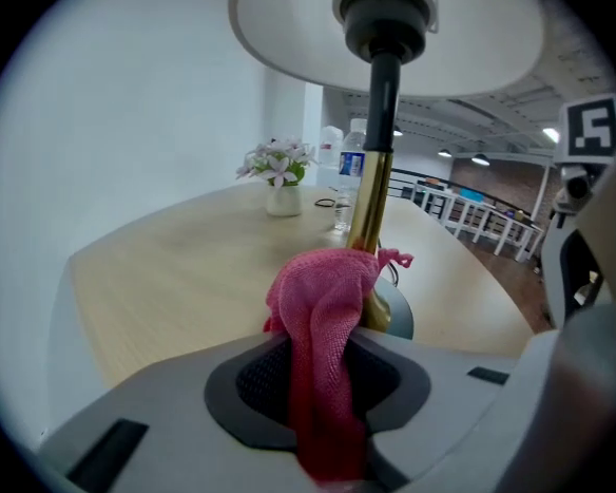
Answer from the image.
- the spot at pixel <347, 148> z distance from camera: 10.9 inches.
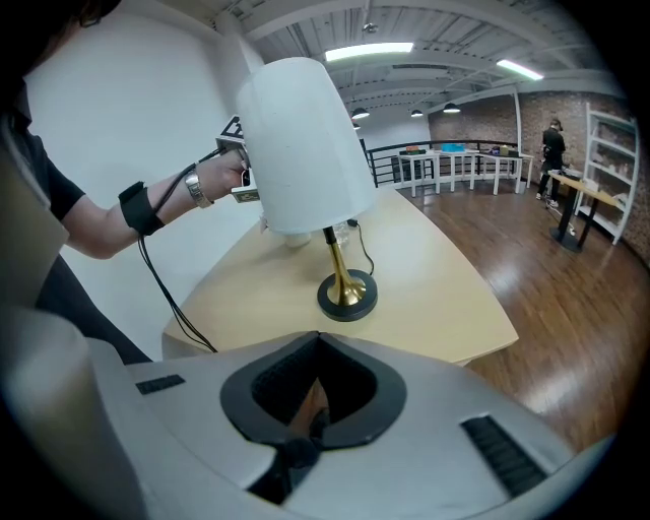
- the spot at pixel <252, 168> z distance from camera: 6.1 inches.
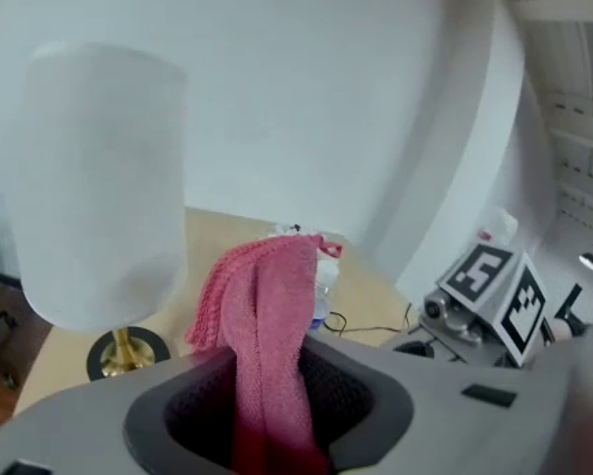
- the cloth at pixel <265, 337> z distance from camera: 3.6 inches.
